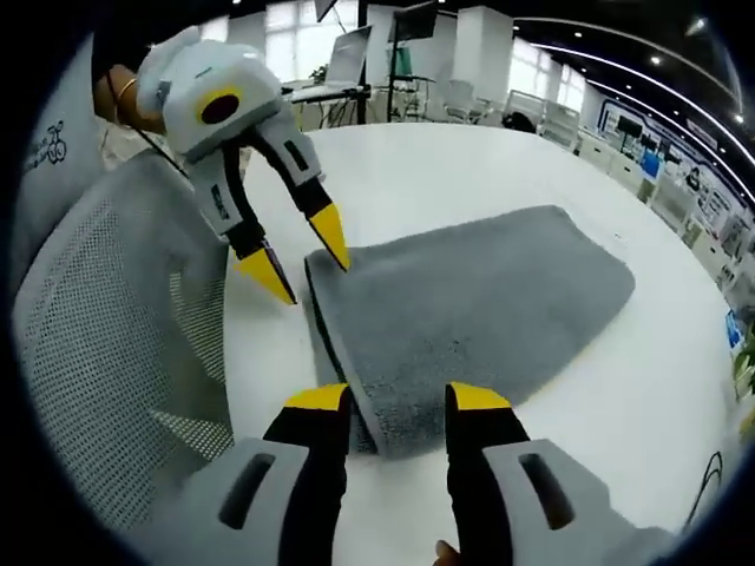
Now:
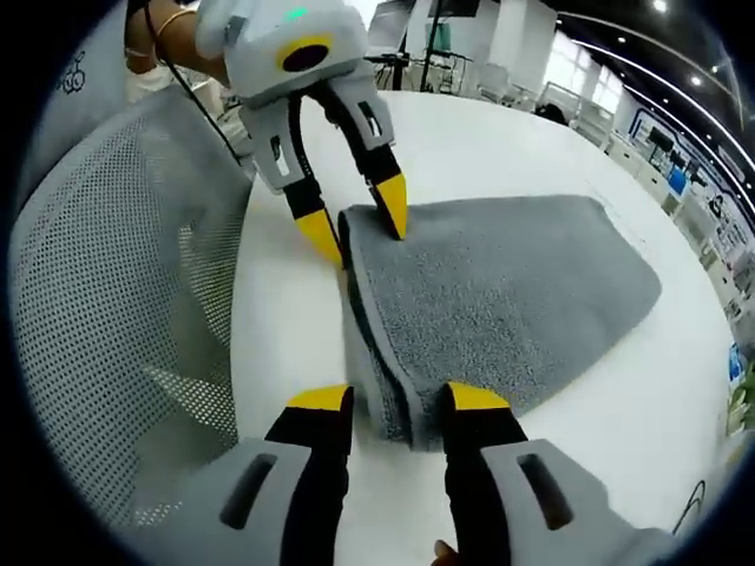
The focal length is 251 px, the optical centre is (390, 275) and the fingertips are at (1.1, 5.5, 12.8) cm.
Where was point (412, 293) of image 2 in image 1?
[370, 327]
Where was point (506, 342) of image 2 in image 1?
[464, 361]
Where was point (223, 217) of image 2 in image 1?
[206, 265]
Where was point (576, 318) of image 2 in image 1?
[541, 328]
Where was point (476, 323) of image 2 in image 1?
[434, 347]
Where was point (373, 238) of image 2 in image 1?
[332, 279]
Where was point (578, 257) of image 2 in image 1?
[539, 271]
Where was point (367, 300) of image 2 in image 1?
[333, 335]
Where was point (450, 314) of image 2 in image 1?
[409, 340]
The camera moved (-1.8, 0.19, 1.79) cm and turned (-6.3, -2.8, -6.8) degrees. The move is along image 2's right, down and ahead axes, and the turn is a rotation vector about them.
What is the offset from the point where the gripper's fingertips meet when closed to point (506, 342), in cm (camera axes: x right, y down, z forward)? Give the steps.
Same point in image 1: (464, 361)
Lens distortion: too large to triangulate
Depth ≈ 13.5 cm
Right of the camera ≈ 6.9 cm
Down from the camera ≈ 4.0 cm
Offset = (right, down, depth) - fingertips = (6.9, 4.0, 13.5) - (1.1, 5.5, 12.8) = (5.8, -1.5, 0.7) cm
Would the fingertips close on that exact spot? no
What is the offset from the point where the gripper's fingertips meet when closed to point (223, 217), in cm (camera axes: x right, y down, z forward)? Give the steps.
Same point in image 1: (206, 265)
Lens distortion: too large to triangulate
Depth ≈ 19.4 cm
Right of the camera ≈ -15.8 cm
Down from the camera ≈ -5.4 cm
Offset = (right, down, depth) - fingertips = (-15.8, -5.4, 19.4) - (1.1, 5.5, 12.8) = (-16.9, -10.9, 6.6) cm
Would the fingertips close on that exact spot? no
